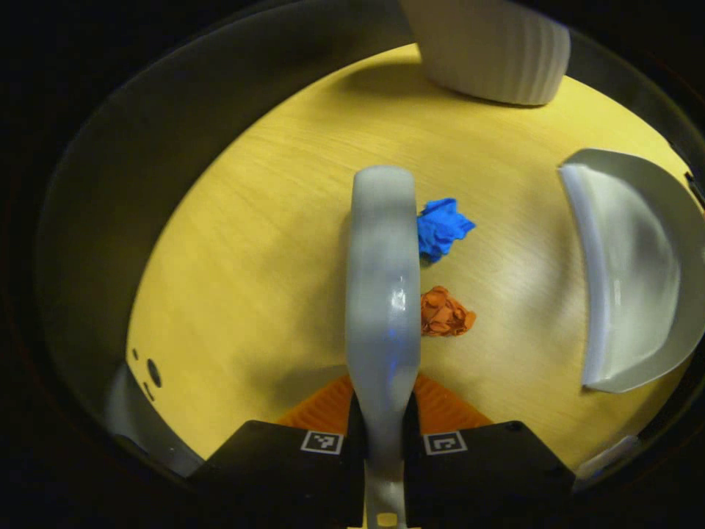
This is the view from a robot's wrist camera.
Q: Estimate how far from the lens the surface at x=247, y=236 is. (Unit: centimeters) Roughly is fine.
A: 20
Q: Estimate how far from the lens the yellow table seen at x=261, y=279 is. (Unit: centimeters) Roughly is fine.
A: 18
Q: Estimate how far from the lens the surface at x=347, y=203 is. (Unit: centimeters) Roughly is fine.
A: 18
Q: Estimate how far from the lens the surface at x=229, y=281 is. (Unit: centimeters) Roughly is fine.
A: 19
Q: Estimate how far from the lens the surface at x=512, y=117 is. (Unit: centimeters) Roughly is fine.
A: 16
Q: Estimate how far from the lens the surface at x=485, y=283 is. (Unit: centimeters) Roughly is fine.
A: 14
